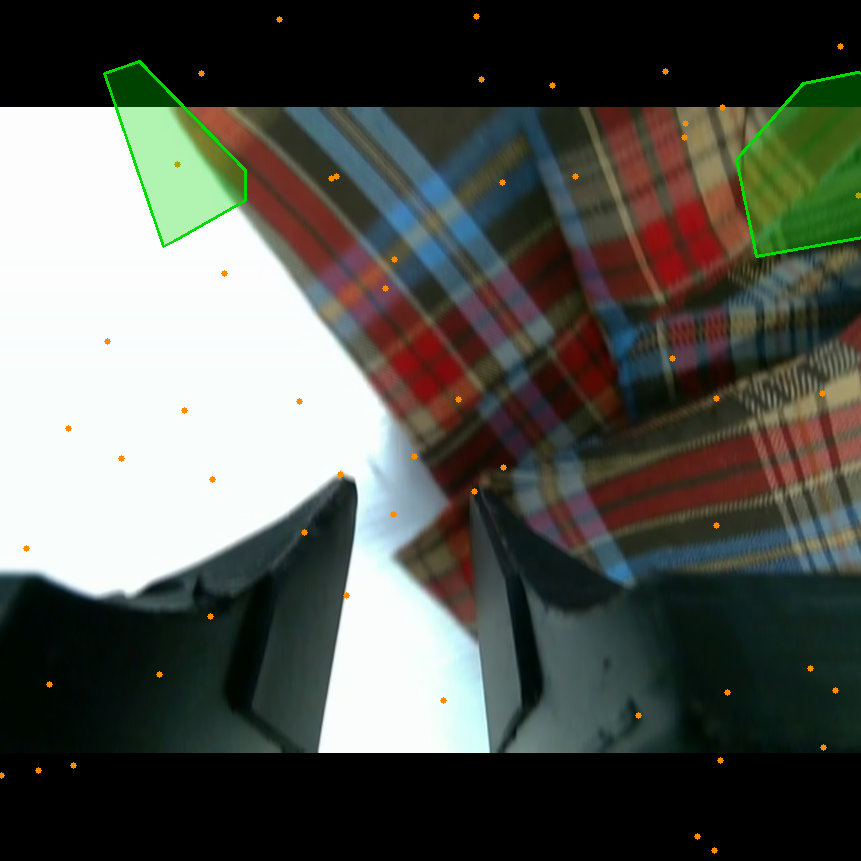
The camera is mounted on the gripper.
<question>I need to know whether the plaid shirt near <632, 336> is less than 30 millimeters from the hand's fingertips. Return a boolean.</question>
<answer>false</answer>
